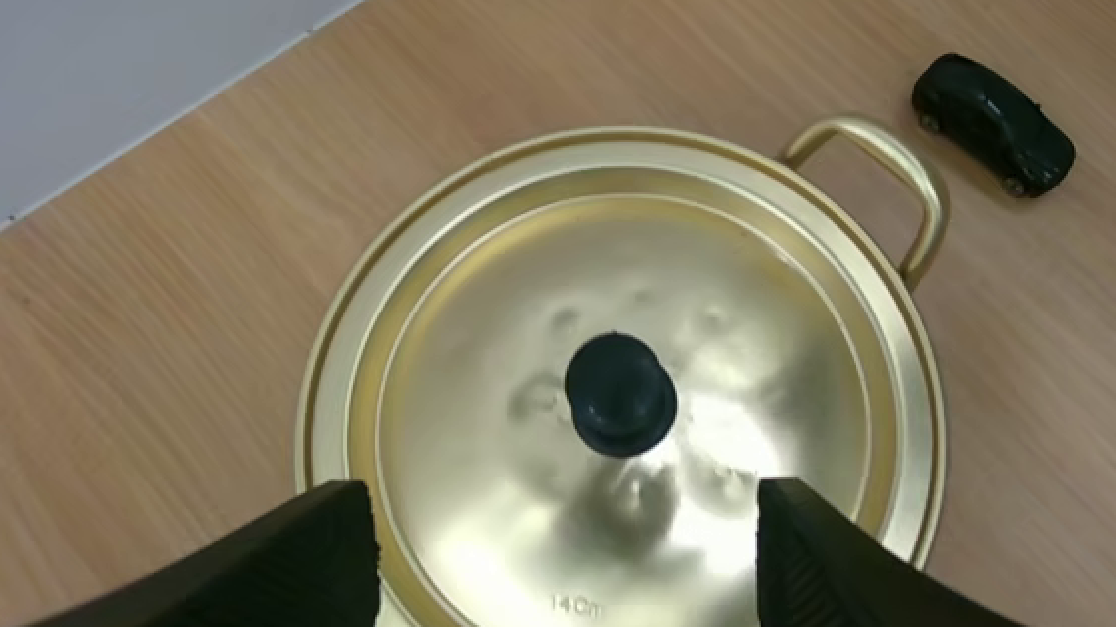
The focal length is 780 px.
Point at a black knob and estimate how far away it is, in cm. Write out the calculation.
Position in the image: (623, 394)
Edge pixels: (572, 411), (669, 379)
Apparent span = √((669 - 572)² + (411 - 379)²) = 102 px
True span ≈ 2.5 cm
Distance from the camera = focal length × true span / apparent span = 780 × 2.5 / 102 = 19.1 cm
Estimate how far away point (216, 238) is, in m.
0.302
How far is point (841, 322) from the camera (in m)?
0.215
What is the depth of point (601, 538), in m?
0.193
